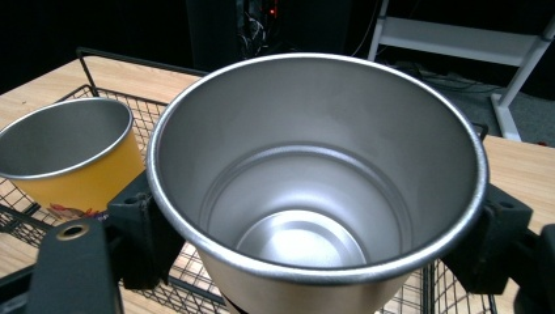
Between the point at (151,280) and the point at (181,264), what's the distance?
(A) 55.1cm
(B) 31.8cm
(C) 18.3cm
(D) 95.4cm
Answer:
(C) 18.3cm
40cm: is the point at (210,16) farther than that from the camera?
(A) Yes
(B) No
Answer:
(A) Yes
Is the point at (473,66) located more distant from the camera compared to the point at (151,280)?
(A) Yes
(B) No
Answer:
(A) Yes
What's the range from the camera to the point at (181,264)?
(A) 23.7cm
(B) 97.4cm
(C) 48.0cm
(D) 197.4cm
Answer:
(A) 23.7cm
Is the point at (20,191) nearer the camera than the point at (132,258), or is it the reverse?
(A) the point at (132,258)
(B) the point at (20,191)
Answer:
(A) the point at (132,258)
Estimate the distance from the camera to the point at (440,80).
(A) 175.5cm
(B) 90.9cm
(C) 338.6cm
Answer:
(A) 175.5cm
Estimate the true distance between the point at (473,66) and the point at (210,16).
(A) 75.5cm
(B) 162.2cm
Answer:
(B) 162.2cm
